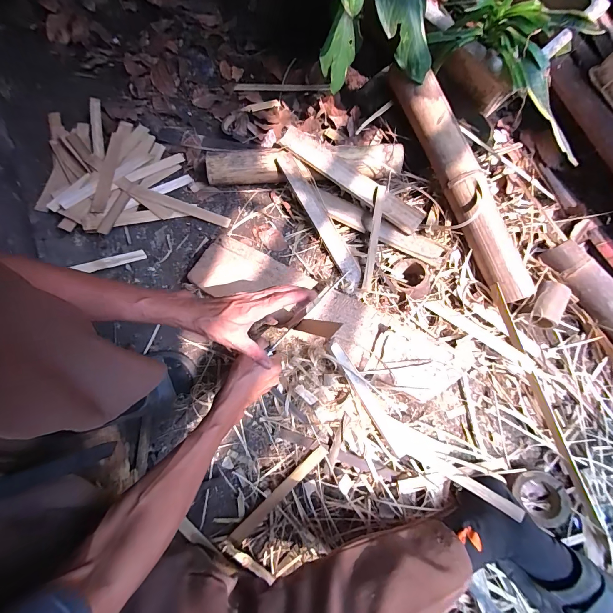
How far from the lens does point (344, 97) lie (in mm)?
822

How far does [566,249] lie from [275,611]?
0.79 meters

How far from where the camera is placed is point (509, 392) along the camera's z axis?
62.0cm

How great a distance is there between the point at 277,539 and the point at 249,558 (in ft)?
0.17

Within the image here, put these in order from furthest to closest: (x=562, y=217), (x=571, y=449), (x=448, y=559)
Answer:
1. (x=562, y=217)
2. (x=571, y=449)
3. (x=448, y=559)

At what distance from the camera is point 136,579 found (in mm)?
301

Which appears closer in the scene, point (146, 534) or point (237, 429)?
point (146, 534)

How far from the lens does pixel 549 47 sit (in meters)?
0.59

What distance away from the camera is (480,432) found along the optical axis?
60.4cm

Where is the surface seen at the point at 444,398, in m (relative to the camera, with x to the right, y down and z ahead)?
(0.274, 0.182, 0.623)

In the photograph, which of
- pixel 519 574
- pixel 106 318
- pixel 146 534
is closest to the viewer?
pixel 146 534

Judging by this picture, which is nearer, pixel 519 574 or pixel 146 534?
pixel 146 534

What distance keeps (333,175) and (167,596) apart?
2.370 feet

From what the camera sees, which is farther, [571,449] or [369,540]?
[571,449]

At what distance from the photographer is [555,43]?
593mm

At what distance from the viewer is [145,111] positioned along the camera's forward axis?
0.81 meters

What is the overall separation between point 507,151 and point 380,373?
2.149 feet

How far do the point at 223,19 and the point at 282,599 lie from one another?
1.35 metres

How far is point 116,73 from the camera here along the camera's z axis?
84.2 centimetres

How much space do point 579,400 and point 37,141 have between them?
4.342 feet

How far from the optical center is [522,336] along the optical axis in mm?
642

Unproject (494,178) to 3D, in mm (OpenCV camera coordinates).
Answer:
(467, -316, 779)

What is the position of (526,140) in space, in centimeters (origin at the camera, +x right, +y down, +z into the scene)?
(55.5, -41.7, 79.2)
